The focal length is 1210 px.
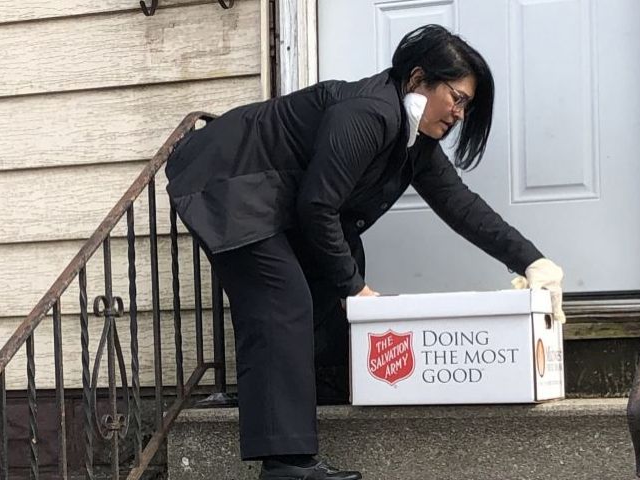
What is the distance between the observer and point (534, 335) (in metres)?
3.09

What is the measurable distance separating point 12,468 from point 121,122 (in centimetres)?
127

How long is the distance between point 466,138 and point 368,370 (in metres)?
0.72

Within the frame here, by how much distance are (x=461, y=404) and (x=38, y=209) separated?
5.89 ft

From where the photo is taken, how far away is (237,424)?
11.4ft

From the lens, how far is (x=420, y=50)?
3246 millimetres

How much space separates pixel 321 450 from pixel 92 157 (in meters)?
1.43

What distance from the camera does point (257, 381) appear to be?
10.3 ft

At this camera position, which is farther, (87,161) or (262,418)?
(87,161)

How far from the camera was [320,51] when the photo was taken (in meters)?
4.15

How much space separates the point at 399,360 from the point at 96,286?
1378 millimetres

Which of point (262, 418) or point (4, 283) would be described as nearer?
point (262, 418)

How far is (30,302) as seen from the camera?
4.22 m

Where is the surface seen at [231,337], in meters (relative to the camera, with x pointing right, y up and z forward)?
(-0.29, -0.32, 3.97)

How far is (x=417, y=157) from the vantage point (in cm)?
346

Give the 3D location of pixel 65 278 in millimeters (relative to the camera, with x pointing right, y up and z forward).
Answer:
(-654, -99, 3119)

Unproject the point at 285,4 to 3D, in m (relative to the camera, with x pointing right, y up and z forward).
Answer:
(-0.11, 0.78, 4.02)

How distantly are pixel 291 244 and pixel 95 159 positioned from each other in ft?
3.63

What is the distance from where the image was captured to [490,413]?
3.18 m

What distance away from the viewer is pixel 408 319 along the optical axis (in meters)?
3.16
